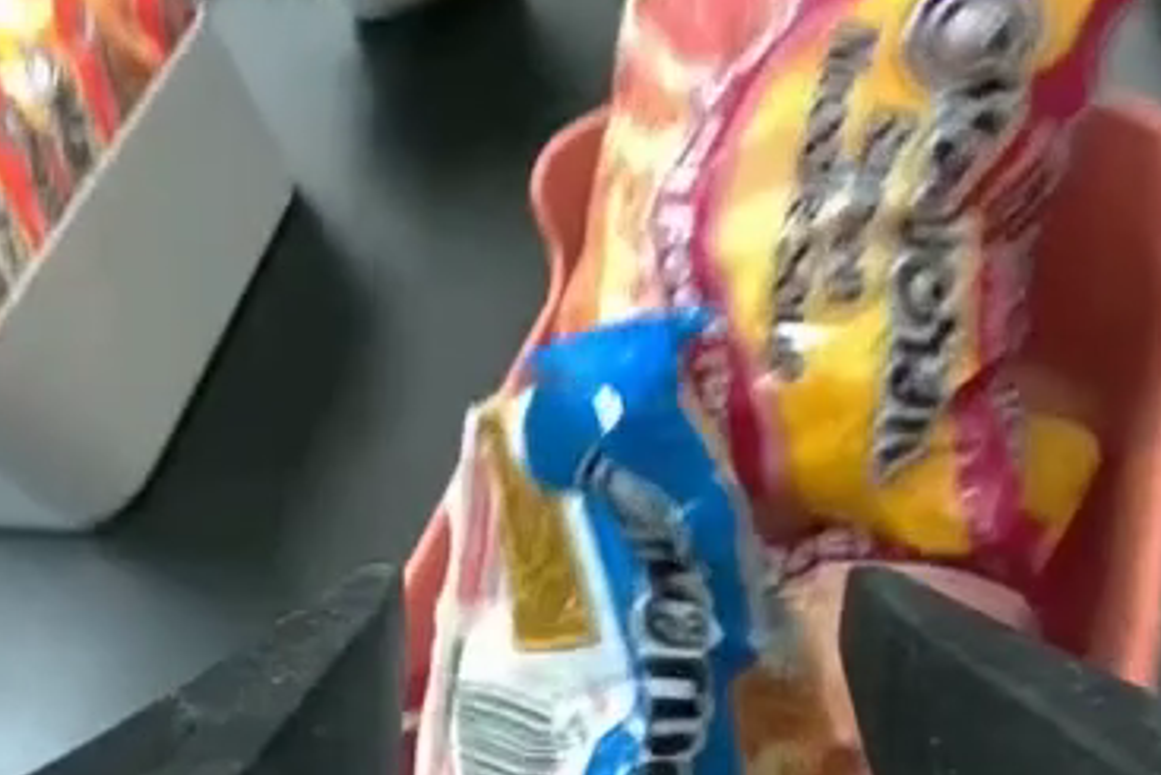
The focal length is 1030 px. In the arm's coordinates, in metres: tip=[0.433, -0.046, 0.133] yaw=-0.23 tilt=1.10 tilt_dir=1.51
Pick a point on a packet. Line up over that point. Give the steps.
Packet: at (621, 754)
Spot straight below the gripper: (642, 635)
Offset right in the picture ≈ -0.005 m
Offset up in the picture ≈ -0.010 m
Picture right, in the arm's axes = (cos(yaw), sin(yaw)) = (cos(-0.23), sin(-0.23)) = (0.974, -0.228)
Picture up, in the arm's axes = (-sin(yaw), cos(yaw)) = (0.228, 0.974)
Move = offset right × picture right + offset up × picture up = -0.005 × (0.974, -0.228) + (-0.010) × (0.228, 0.974) = (-0.007, -0.009) m
Target = tip + move = (0.433, -0.046) + (-0.007, -0.009) = (0.426, -0.055) m
Length of the move = √((-0.007)² + (-0.009)²) = 0.011 m
Already lined up (within 0.02 m)? 0.011 < 0.02, so yes
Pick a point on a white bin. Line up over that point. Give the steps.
White bin: at (23, 447)
Spot straight below the gripper: (642, 635)
Offset right in the picture ≈ -0.203 m
Offset up in the picture ≈ 0.144 m
Picture right, in the arm's axes = (cos(yaw), sin(yaw)) = (cos(-0.23), sin(-0.23)) = (0.974, -0.228)
Picture up, in the arm's axes = (-sin(yaw), cos(yaw)) = (0.228, 0.974)
Move = offset right × picture right + offset up × picture up = -0.203 × (0.974, -0.228) + 0.144 × (0.228, 0.974) = (-0.165, 0.187) m
Target = tip + move = (0.433, -0.046) + (-0.165, 0.187) = (0.268, 0.141) m
Length of the move = √((-0.165)² + 0.187²) = 0.249 m
Already lined up (within 0.02 m)? 0.249 ≥ 0.02, so no
